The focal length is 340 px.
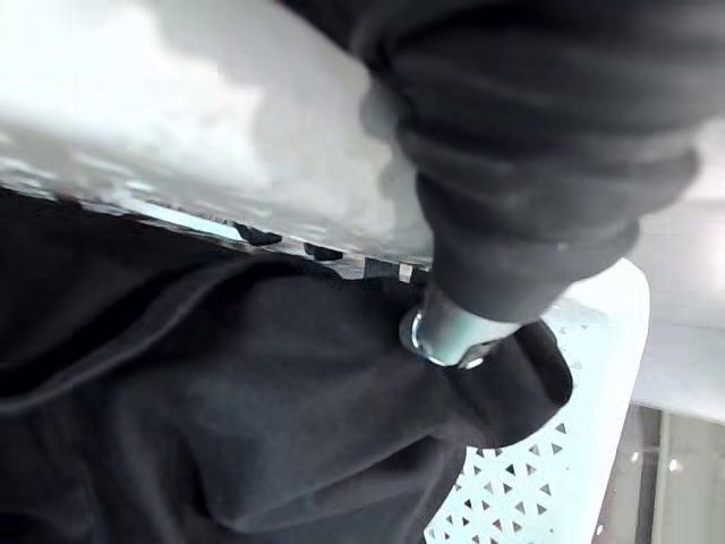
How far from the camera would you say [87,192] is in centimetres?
8.1

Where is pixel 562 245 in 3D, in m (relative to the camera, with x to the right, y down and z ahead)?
(0.032, -0.006, 0.057)

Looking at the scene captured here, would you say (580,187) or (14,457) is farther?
(14,457)

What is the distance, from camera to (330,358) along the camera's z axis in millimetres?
102

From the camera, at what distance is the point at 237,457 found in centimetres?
9.3

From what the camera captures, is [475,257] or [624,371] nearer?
[475,257]

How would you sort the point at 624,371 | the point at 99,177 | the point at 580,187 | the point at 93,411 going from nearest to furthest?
the point at 580,187
the point at 99,177
the point at 93,411
the point at 624,371

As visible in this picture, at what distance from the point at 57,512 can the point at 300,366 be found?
0.072 metres

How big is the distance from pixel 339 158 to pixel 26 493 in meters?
0.110

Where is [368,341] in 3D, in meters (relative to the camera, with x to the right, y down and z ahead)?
(-0.001, 0.019, 0.106)

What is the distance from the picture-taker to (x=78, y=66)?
1.92 inches

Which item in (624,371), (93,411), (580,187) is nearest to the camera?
(580,187)

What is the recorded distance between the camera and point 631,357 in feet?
0.500

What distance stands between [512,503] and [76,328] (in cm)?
20.8

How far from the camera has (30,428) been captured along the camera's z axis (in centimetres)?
8.3

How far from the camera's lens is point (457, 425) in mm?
111

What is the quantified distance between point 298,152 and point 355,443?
8.1cm

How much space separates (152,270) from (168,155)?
0.057m

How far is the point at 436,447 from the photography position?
12.5 cm

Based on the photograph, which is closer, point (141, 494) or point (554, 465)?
point (141, 494)

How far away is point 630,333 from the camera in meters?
0.150

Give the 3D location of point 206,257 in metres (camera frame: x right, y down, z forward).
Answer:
(-0.056, -0.008, 0.116)

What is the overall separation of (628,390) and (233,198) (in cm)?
18.2
